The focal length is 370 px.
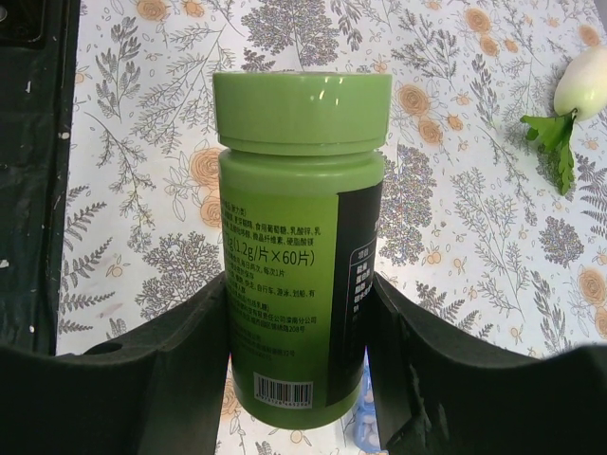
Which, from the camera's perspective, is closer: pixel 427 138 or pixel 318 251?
pixel 318 251

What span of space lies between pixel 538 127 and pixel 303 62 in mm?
263

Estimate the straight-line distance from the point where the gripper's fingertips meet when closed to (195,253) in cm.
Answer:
17.7

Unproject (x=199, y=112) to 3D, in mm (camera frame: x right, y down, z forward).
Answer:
(-95, -109, 339)

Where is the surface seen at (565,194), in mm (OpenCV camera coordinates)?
(312, -44, 439)

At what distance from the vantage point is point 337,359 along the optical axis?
0.375ft

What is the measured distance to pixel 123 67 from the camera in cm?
33.1

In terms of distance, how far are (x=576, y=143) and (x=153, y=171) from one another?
0.503 metres

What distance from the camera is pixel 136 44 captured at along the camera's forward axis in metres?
0.340

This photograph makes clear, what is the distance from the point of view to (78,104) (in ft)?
1.019

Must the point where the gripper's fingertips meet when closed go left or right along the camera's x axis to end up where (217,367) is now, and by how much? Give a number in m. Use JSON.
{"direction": "left", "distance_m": 0.025}

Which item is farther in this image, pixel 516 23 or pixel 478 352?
pixel 516 23

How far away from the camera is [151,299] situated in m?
0.285

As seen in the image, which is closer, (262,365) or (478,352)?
(478,352)

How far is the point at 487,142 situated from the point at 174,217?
351mm

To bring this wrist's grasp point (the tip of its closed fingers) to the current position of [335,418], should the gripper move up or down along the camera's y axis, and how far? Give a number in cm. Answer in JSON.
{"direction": "down", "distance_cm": 4.4}

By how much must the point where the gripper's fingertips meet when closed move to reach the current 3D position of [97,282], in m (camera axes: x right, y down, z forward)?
(-0.154, 0.019, 0.129)

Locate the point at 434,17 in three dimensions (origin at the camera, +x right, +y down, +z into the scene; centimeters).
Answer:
(16.4, -26.9, 46.3)

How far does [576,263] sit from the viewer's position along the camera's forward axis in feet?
1.356

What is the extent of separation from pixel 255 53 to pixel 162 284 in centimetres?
24.4

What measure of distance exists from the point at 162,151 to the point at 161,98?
0.173ft

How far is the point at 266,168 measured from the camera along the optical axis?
0.092m

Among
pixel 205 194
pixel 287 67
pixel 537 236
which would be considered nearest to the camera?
pixel 205 194

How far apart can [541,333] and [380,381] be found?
34.1 centimetres

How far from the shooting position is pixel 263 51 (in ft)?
1.236

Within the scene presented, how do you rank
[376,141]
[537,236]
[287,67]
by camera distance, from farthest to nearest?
1. [537,236]
2. [287,67]
3. [376,141]

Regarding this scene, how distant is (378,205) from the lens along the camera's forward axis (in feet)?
0.354
